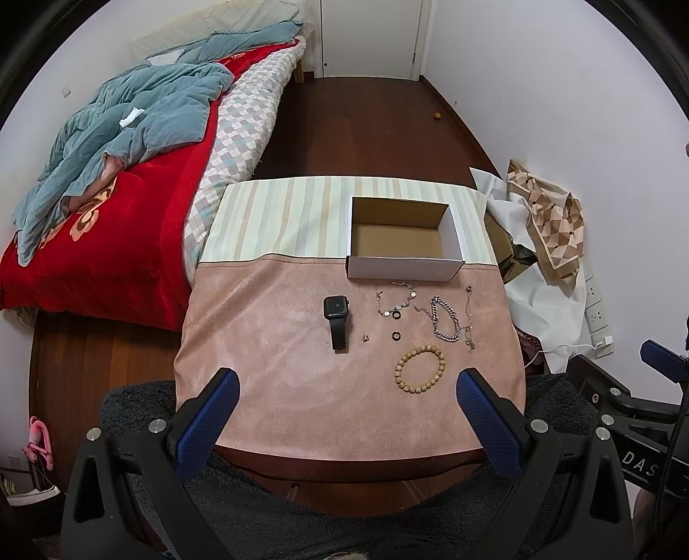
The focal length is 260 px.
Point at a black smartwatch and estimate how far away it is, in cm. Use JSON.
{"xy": [336, 306], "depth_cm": 36.8}
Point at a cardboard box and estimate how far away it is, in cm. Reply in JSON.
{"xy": [398, 240], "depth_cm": 47.0}
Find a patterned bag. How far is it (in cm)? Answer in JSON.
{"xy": [556, 224], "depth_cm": 67.0}
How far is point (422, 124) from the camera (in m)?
1.408
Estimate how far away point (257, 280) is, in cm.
42.3
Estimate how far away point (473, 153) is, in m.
1.308
